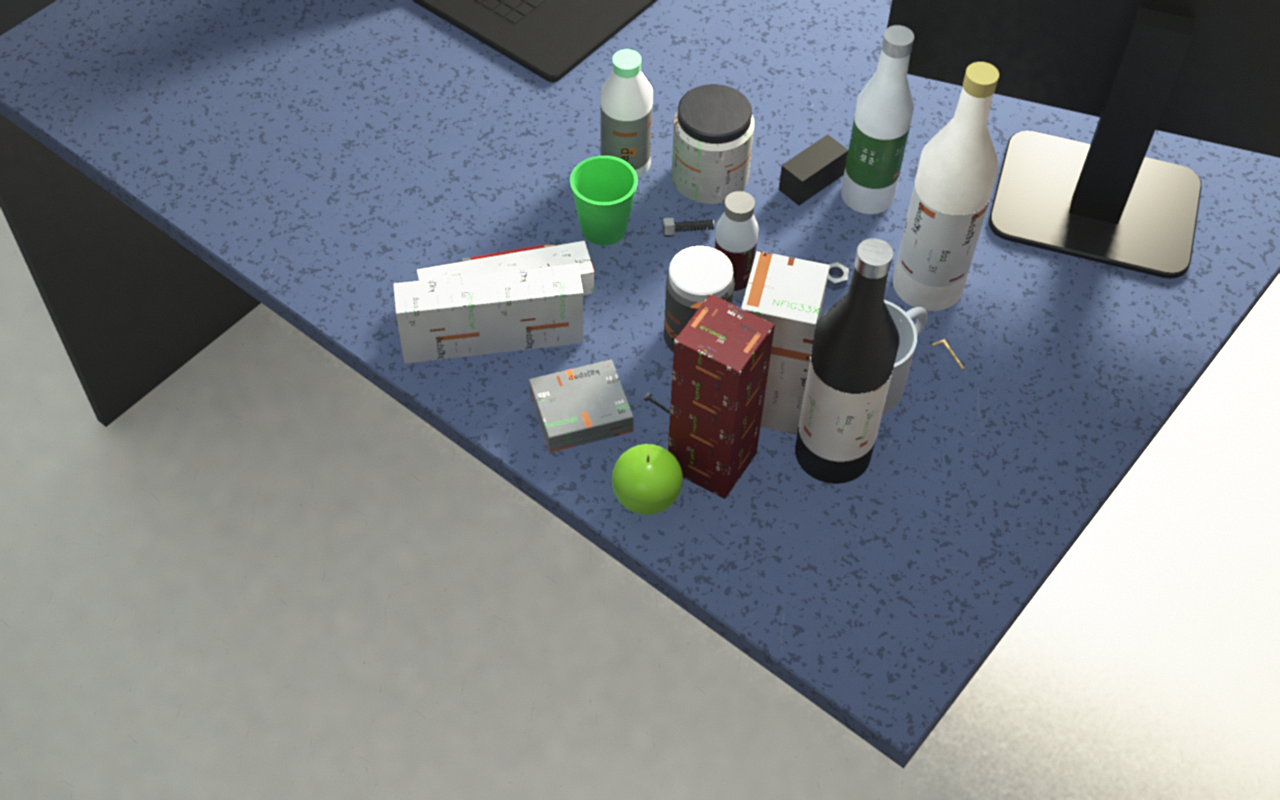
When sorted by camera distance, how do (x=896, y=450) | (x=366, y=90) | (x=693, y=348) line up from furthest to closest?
(x=366, y=90)
(x=896, y=450)
(x=693, y=348)

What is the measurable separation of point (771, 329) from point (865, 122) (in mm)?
367

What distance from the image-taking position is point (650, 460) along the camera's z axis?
4.862 feet

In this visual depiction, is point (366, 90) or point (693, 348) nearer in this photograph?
point (693, 348)

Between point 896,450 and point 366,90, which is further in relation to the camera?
point 366,90

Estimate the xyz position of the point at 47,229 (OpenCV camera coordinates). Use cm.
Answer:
(-80.0, -23.0, 213.1)

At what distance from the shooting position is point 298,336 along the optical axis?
101.20 inches

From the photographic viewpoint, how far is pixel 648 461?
1.479 metres

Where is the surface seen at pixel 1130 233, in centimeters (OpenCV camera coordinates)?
(53.8, -18.3, 173.0)

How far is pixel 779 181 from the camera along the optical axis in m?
1.761

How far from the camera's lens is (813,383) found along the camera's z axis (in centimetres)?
144.8

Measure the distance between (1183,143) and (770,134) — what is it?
1.570 ft

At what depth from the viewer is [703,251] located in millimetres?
1570

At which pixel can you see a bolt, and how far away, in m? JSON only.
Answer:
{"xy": [684, 226], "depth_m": 1.720}

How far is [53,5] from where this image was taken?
1930mm

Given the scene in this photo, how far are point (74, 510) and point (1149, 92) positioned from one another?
1.642 meters

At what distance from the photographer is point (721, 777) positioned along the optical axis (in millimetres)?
2143

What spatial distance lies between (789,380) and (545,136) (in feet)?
1.598

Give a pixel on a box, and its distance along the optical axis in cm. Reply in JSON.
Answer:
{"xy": [489, 313], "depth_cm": 157.6}
